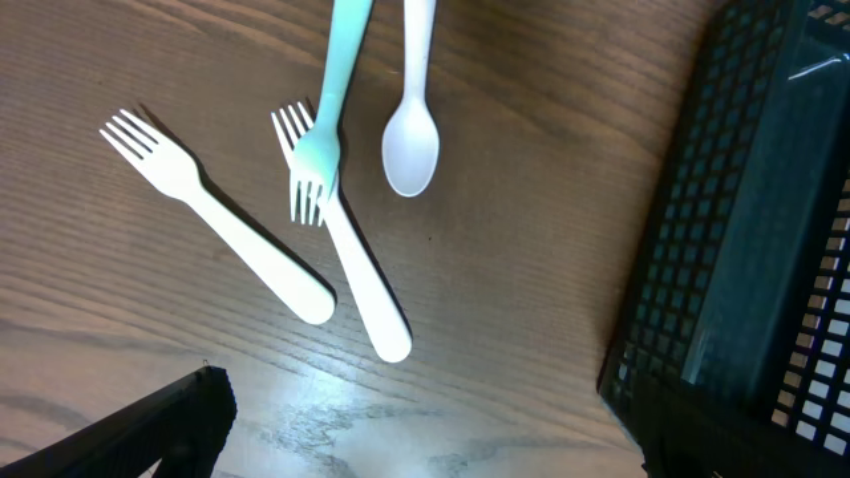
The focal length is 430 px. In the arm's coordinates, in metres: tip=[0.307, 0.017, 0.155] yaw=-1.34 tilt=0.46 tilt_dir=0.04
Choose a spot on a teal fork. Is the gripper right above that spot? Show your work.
Teal fork: at (314, 165)
Where the gripper would land: (400, 294)
Error right in the picture: about -0.049 m
Error up in the picture: about 0.074 m
Picture right, in the arm's axes = (cos(yaw), sin(yaw)) = (cos(-1.34), sin(-1.34)) = (0.229, -0.973)
Picture up, in the arm's axes = (-sin(yaw), cos(yaw)) = (0.973, 0.229)
Move = error right * picture right + error up * picture up = -0.049 * (0.229, -0.973) + 0.074 * (0.973, 0.229) = (0.061, 0.065) m
New position = tip + move = (0.307, 0.017) + (0.061, 0.065) = (0.368, 0.082) m
Distance to move = sqrt(0.061^2 + 0.065^2) = 0.089 m
Lined up (within 0.02 m)? 0.089 >= 0.02, so no
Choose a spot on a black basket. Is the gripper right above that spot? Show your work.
Black basket: at (731, 343)
Where the gripper would land: (400, 294)
Error right in the picture: about 0.213 m
Error up in the picture: about -0.032 m
Picture right, in the arm's axes = (cos(yaw), sin(yaw)) = (cos(-1.34), sin(-1.34)) = (0.229, -0.973)
Picture up, in the arm's axes = (-sin(yaw), cos(yaw)) = (0.973, 0.229)
Move = error right * picture right + error up * picture up = 0.213 * (0.229, -0.973) + (-0.032) * (0.973, 0.229) = (0.018, -0.215) m
New position = tip + move = (0.307, 0.017) + (0.018, -0.215) = (0.325, -0.198) m
Distance to move = sqrt(0.018^2 + (-0.215)^2) = 0.216 m
Lined up (within 0.02 m)? 0.216 >= 0.02, so no
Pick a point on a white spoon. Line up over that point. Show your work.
White spoon: at (412, 137)
Where the gripper would land: (400, 294)
Error right in the picture: about 0.005 m
Error up in the picture: about 0.093 m
Picture right, in the arm's axes = (cos(yaw), sin(yaw)) = (cos(-1.34), sin(-1.34)) = (0.229, -0.973)
Picture up, in the arm's axes = (-sin(yaw), cos(yaw)) = (0.973, 0.229)
Move = error right * picture right + error up * picture up = 0.005 * (0.229, -0.973) + 0.093 * (0.973, 0.229) = (0.092, 0.016) m
New position = tip + move = (0.307, 0.017) + (0.092, 0.016) = (0.399, 0.033) m
Distance to move = sqrt(0.092^2 + 0.016^2) = 0.093 m
Lined up to begin with (within 0.02 m)? 0.093 >= 0.02, so no
